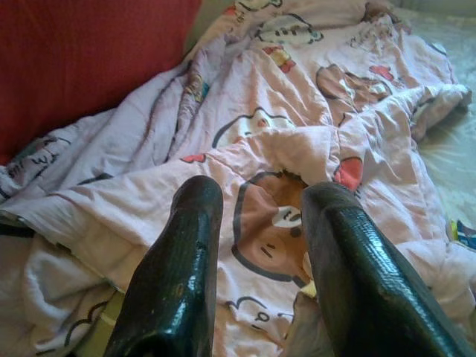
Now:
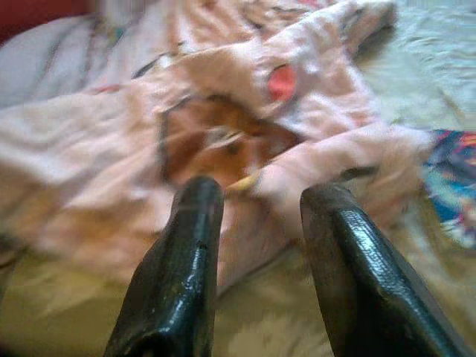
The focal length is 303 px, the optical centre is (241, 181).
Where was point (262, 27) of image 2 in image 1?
[335, 98]
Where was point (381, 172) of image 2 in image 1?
[436, 292]
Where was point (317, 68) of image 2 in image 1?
[383, 156]
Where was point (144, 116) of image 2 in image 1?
[224, 187]
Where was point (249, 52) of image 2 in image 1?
[323, 141]
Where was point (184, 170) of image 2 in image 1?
[251, 244]
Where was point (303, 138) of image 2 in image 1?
hidden
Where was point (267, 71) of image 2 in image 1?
[337, 160]
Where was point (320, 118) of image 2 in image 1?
[381, 207]
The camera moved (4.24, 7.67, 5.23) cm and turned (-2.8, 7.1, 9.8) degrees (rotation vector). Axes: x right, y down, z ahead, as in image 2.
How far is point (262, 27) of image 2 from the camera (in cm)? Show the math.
Same point in image 1: (335, 98)
Lens distortion: small
Corrected for the turn = (335, 98) rotated by (2.8, -7.1, -9.8) degrees = (280, 73)
Shift in y = 73 - 27 = 46 px
Pixels from centre = 73 - 181 = -108 px
Depth = (focal length × move down - pixels from centre × move ahead) / shift = (303 × 7.67 - (-108) × 5.23) / 46 = (2324.01 - (-564.84)) / 46 = 2888.85 / 46 = 62.8 cm
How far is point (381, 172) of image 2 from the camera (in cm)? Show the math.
Same point in image 1: (436, 292)
Lens distortion: small
Corrected for the turn = (436, 292) rotated by (2.8, -7.1, -9.8) degrees = (398, 240)
Shift in y = 240 - 172 = 68 px
Pixels from centre = 240 - 181 = 59 px
Depth = (focal length × move down - pixels from centre × move ahead) / shift = (303 × 7.67 - 59 × 5.23) / 68 = (2324.01 - 308.57) / 68 = 2015.44 / 68 = 29.6 cm
